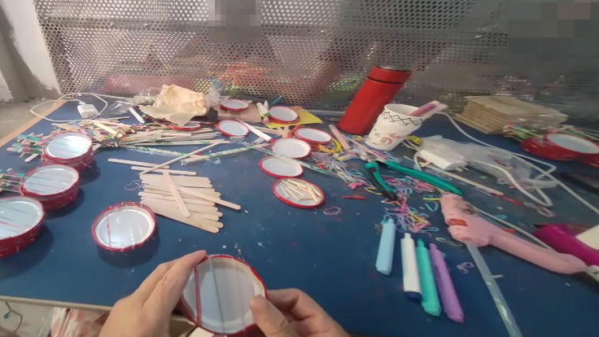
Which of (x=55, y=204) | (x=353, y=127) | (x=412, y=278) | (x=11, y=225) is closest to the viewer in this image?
(x=11, y=225)

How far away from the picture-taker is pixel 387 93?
635 mm

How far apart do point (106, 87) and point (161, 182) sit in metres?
0.464

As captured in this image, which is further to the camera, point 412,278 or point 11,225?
point 412,278

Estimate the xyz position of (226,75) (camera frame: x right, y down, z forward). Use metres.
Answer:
(-0.175, -0.334, 0.673)

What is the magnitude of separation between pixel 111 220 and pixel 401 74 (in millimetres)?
606

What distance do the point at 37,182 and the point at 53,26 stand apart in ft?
1.658

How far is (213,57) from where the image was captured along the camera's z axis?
108.0cm

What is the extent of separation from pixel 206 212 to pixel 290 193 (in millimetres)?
143

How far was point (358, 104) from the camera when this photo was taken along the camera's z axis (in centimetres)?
64.8

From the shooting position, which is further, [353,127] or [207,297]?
[353,127]

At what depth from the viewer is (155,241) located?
0.971 ft

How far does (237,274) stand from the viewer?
0.252 meters

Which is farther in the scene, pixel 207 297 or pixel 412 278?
pixel 412 278

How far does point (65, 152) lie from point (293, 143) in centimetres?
41.6

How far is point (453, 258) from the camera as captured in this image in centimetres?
44.6

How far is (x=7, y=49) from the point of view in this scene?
1.243m

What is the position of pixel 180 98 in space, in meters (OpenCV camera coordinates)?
(-0.254, -0.210, 0.543)

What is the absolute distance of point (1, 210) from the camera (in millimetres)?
198

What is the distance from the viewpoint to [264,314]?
0.239 meters

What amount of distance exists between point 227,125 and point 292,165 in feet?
0.590

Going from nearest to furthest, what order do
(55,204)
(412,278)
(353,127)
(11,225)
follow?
(11,225) < (55,204) < (412,278) < (353,127)

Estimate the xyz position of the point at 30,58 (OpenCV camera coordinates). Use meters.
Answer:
(-2.263, -1.280, 1.431)
